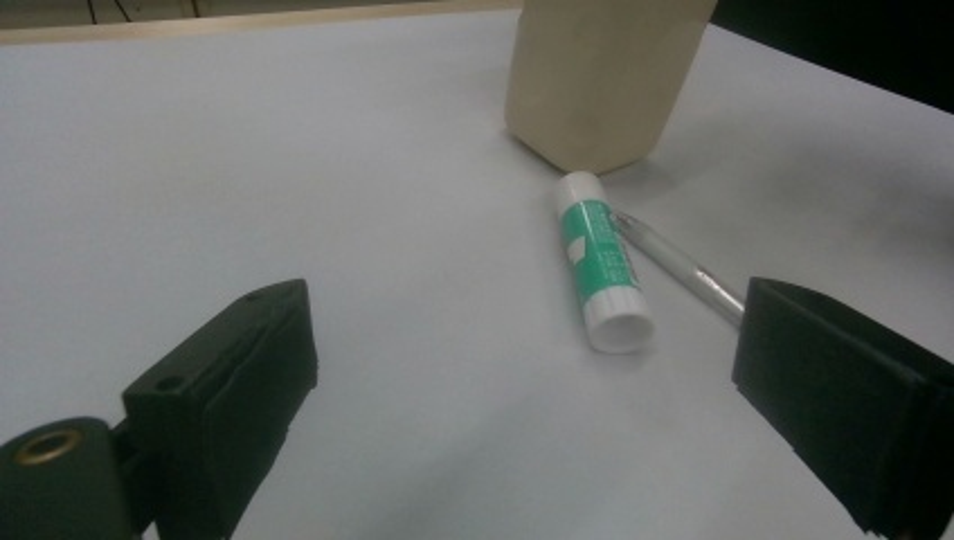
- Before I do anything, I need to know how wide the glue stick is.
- 2.2 cm
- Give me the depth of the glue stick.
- 18.3 cm
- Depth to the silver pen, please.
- 23.6 cm
